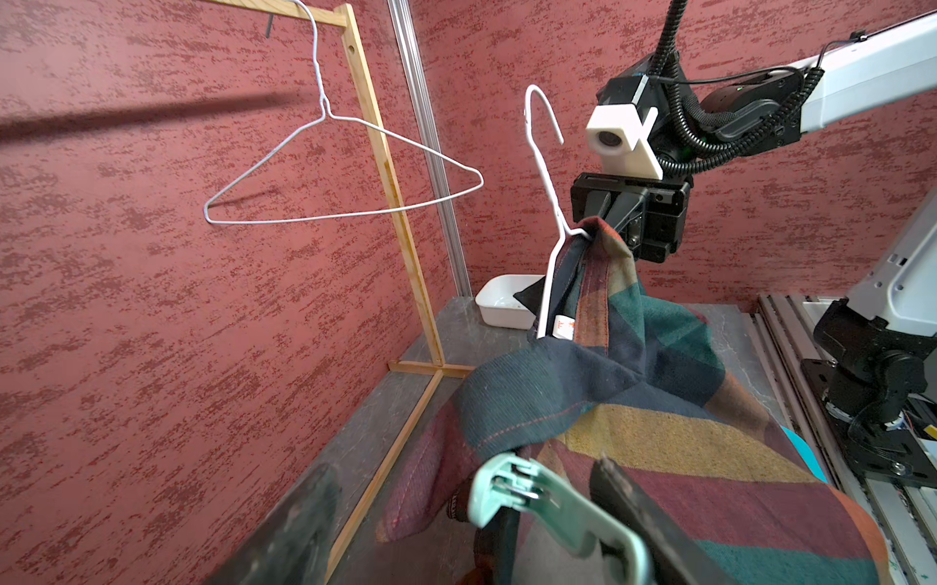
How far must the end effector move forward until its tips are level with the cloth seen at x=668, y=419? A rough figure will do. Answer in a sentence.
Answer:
The approach-axis offset between the TCP and the cloth is 4 inches.
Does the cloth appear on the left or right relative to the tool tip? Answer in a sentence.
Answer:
Relative to the gripper, the cloth is on the right.
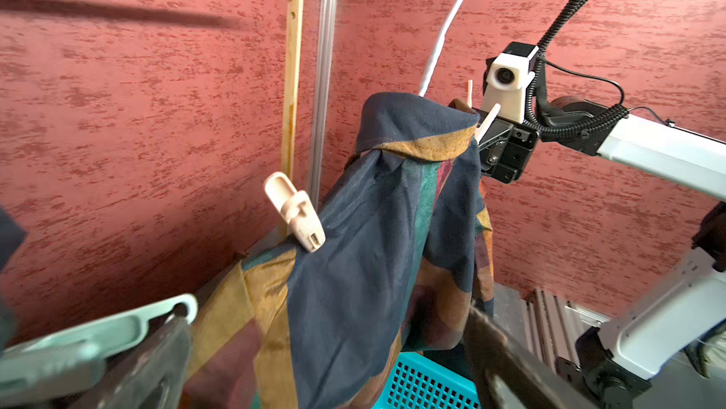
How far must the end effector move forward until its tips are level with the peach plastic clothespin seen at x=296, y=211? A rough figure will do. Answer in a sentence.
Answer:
The approach-axis offset between the TCP and the peach plastic clothespin seen at x=296, y=211 is 3 inches.
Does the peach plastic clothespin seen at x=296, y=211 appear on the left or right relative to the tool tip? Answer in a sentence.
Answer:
Relative to the gripper, the peach plastic clothespin seen at x=296, y=211 is on the left.
